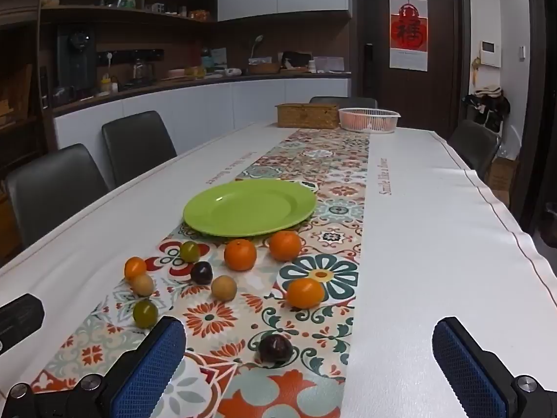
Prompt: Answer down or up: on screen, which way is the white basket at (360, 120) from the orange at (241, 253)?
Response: up

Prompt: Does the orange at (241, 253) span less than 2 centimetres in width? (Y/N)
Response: N

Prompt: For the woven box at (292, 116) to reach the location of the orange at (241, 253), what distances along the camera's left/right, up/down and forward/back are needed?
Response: 0.9 centimetres to the left / 51.3 centimetres down / 88.6 centimetres back

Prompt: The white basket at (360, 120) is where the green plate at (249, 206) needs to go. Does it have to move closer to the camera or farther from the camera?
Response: farther

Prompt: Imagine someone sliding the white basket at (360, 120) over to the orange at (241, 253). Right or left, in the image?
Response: left

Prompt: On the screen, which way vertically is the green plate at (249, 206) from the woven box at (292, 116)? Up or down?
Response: down

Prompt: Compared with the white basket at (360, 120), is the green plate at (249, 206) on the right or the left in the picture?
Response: left

